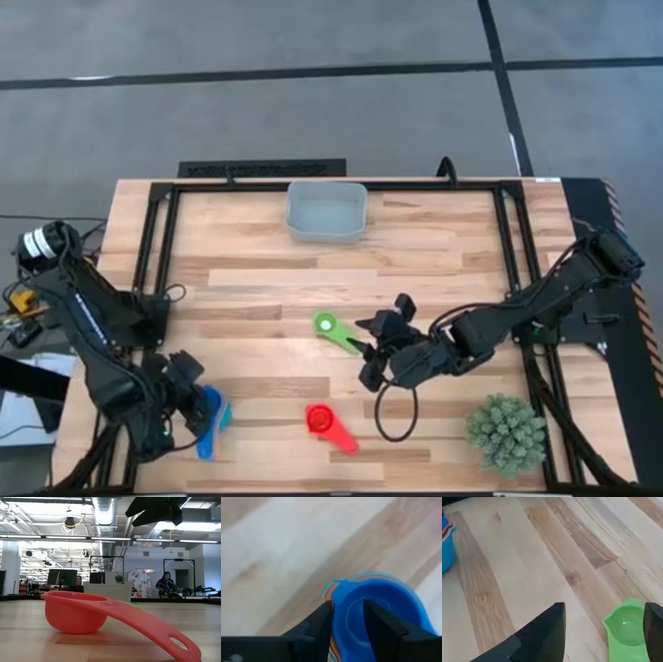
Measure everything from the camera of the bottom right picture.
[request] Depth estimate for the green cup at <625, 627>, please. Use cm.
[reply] 28.2
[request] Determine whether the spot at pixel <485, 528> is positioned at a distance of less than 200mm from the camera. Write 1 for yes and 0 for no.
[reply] 0
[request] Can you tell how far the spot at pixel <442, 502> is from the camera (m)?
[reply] 0.507
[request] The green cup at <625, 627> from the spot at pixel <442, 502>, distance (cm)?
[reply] 41.8
